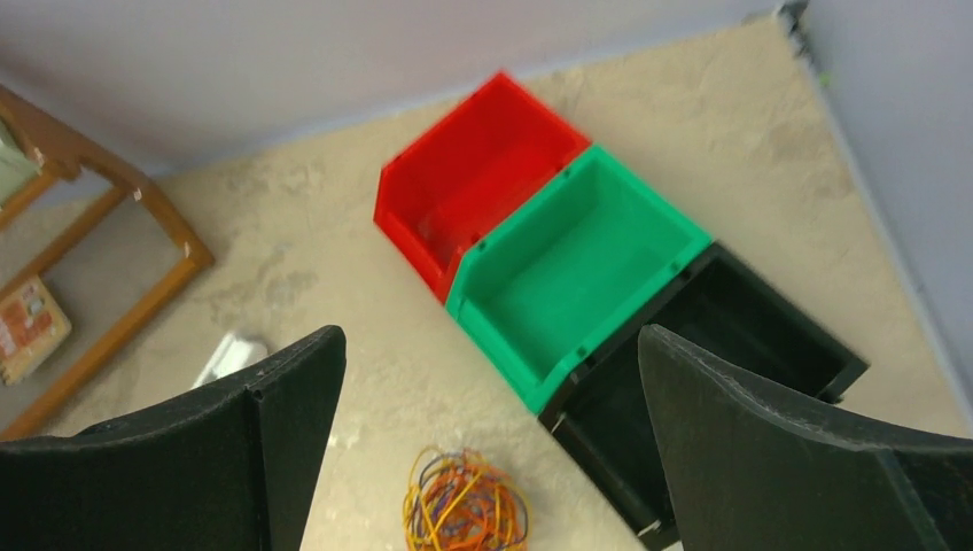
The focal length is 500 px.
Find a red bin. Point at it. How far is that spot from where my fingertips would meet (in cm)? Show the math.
Where the fingertips would meet: at (490, 334), depth ≈ 15.0 cm
Red bin: at (474, 167), depth ≈ 49.7 cm
Ahead = object depth − fingertip depth = 49.7 − 15.0 = 34.7 cm
Right of the fingertips ≈ -2.0 cm
Down from the fingertips ≈ -13.1 cm
Straight-line distance = √(ahead² + right² + down²) = √(34.7² + (-2.0)² + (-13.1)²) = 37.1 cm
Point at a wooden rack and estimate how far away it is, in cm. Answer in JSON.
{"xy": [65, 154], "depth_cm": 44.5}
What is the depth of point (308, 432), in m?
0.12
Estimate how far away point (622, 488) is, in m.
0.34
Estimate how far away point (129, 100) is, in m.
0.52
